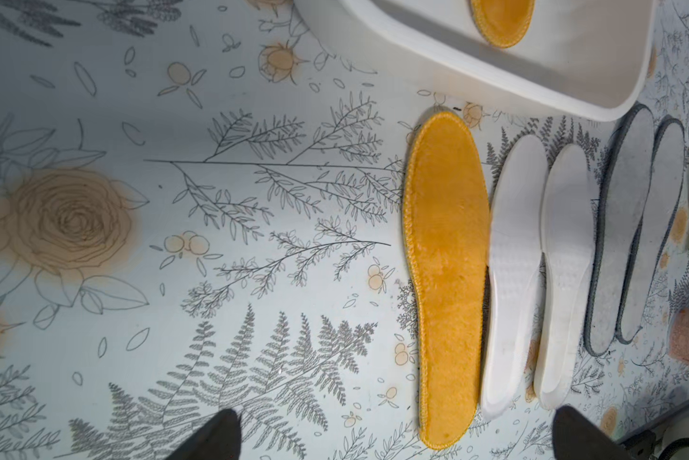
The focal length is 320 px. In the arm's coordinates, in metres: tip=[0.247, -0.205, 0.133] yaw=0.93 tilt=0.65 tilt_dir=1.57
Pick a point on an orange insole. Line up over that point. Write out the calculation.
Orange insole: at (446, 199)
Spot straight below the gripper: (292, 312)
Error right in the image ≈ 0.108 m
Error up in the image ≈ 0.062 m
Image right, in the arm's axes = (cos(yaw), sin(yaw)) = (cos(0.93), sin(0.93)) = (0.598, 0.802)
Image up, in the arm's axes = (-sin(yaw), cos(yaw)) = (-0.802, 0.598)
Move = error right × image right + error up × image up = 0.108 × (0.598, 0.802) + 0.062 × (-0.802, 0.598) = (0.015, 0.124) m
Goal = tip + move = (0.247, -0.205) + (0.015, 0.124) = (0.262, -0.081) m
Distance to move = √(0.015² + 0.124²) = 0.125 m
Lined up to begin with (within 0.02 m)? 0.125 ≥ 0.02, so no
